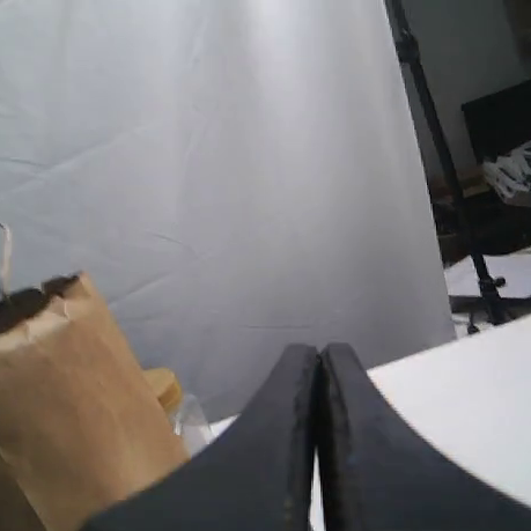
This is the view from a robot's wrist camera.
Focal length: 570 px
The paper shopping bag at x=39, y=405 is located 19 cm from the end effector's fingertips.
